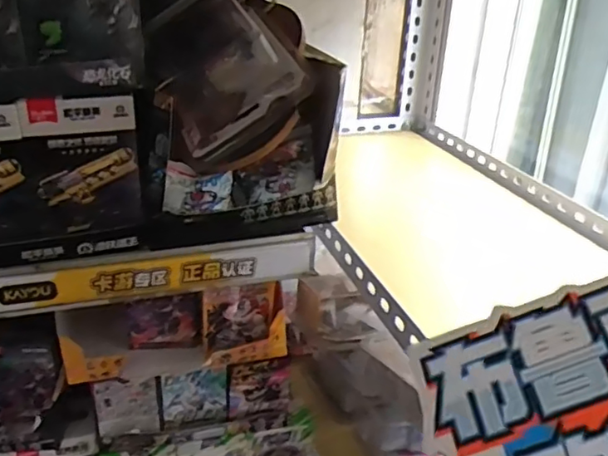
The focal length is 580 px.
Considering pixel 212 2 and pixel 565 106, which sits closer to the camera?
pixel 212 2

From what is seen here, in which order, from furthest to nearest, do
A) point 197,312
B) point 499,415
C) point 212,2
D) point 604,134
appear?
point 604,134
point 197,312
point 212,2
point 499,415

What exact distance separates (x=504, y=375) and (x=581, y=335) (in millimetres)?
32

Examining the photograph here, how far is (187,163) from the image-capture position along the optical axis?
0.51 meters

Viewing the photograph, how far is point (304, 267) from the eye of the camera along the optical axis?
1.797 ft

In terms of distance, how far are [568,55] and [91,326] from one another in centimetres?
75.7

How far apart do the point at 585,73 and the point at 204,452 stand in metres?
0.72

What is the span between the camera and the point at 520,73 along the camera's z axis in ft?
3.16

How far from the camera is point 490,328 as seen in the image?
237 mm

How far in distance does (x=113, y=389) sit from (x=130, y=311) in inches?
3.27

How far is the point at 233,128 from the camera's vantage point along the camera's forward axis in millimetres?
508

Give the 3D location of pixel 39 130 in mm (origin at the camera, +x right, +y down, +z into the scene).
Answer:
(-215, -79, 457)

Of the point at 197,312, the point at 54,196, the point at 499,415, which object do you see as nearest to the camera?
the point at 499,415

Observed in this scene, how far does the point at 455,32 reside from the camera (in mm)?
835

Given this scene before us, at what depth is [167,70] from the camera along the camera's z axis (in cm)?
50.9

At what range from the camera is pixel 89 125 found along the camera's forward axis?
46.5 cm

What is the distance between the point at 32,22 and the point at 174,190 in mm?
175

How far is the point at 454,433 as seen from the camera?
21.9 centimetres

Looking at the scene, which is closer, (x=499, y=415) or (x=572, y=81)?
(x=499, y=415)

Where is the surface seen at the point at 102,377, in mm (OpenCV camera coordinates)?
(-203, 151, 572)

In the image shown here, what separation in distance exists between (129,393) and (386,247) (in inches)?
20.26

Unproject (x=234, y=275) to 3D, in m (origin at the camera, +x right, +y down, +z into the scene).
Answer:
(-0.064, 0.043, 0.524)

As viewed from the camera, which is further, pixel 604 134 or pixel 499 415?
pixel 604 134
